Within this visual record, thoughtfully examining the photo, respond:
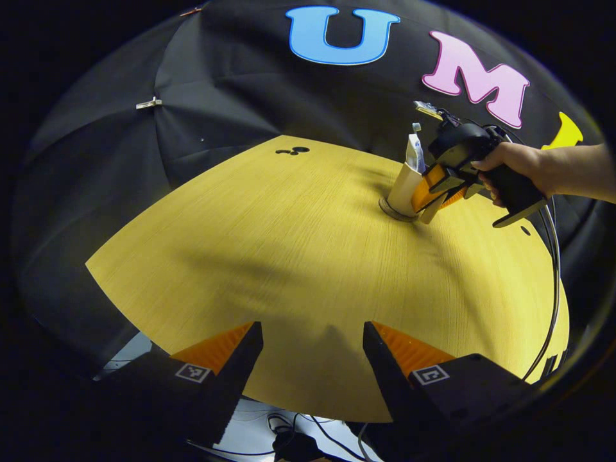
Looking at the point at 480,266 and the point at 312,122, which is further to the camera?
the point at 312,122

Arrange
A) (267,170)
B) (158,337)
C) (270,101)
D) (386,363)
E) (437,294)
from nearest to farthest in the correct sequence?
(386,363)
(158,337)
(437,294)
(267,170)
(270,101)

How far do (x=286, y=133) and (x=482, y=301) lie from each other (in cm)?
83.2

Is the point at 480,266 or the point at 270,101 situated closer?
the point at 480,266

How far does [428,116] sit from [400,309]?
62.0 centimetres

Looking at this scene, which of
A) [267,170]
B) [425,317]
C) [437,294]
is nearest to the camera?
[425,317]

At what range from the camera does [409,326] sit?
8.16 inches

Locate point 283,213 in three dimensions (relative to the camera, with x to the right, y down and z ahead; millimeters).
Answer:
(-41, -33, 347)

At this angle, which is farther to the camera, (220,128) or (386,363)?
(220,128)

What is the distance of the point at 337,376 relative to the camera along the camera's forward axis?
15.6 centimetres

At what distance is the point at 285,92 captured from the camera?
54.8 cm

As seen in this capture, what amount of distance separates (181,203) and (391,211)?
0.408 meters

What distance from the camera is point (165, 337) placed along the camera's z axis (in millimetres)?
157

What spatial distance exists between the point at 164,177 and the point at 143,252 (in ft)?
1.537

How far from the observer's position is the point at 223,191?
0.379m

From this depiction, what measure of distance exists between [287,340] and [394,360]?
0.133 metres

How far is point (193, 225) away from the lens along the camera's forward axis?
0.297 m

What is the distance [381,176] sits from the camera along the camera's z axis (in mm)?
538

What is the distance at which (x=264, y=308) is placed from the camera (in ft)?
0.695

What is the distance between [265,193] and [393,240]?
257 mm

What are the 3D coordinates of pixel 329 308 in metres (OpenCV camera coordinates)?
(0.024, 0.103, 0.222)

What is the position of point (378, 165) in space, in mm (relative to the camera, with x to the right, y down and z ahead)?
(222, -240, 598)

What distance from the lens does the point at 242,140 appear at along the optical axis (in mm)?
679
